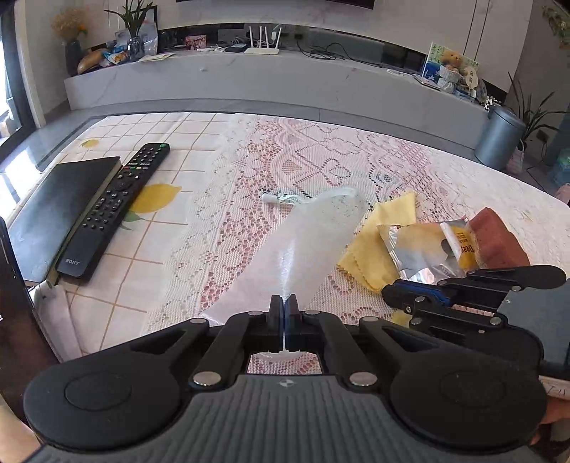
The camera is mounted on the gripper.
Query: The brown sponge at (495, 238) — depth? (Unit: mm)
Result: 176 millimetres
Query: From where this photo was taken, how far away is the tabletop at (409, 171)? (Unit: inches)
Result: 13.4 inches
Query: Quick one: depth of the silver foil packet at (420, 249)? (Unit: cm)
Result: 21.4 centimetres
